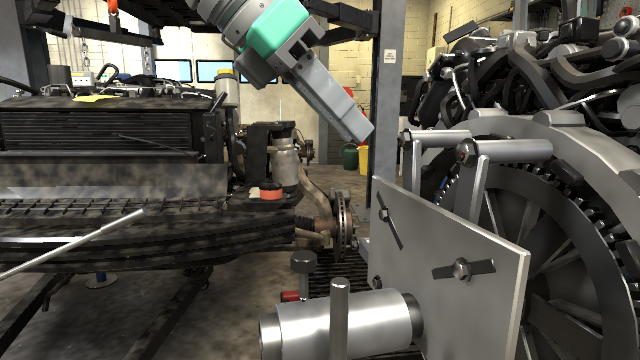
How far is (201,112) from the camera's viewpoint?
1.30m

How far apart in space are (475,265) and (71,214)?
1236mm

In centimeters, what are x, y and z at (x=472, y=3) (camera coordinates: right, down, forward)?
(186.4, -215.7, 417.8)

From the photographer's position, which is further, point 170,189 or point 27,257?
point 170,189

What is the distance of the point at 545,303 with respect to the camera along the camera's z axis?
39.3 centimetres

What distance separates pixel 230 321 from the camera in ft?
5.67

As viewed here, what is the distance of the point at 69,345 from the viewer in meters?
1.55

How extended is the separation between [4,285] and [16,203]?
135.7 centimetres

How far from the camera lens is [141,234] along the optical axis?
1052 millimetres

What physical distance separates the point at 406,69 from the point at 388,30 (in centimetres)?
302.1

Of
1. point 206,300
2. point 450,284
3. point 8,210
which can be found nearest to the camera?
point 450,284

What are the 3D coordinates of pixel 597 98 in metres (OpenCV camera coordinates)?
(0.283, -0.083, 0.348)

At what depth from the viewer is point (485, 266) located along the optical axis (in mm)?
299

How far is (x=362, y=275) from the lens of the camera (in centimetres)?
204.0

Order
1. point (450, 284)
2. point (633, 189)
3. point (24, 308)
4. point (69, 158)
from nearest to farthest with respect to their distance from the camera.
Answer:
point (633, 189)
point (450, 284)
point (69, 158)
point (24, 308)

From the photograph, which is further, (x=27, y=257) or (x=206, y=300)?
(x=206, y=300)

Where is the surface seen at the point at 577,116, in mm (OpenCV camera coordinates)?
(266, -66, 353)

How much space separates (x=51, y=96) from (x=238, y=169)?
2.538 feet

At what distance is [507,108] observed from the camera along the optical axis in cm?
45.9

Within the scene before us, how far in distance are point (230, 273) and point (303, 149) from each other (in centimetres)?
255.2

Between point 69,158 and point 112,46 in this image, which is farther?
point 112,46

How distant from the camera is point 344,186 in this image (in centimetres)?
448.3

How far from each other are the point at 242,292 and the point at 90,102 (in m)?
1.25
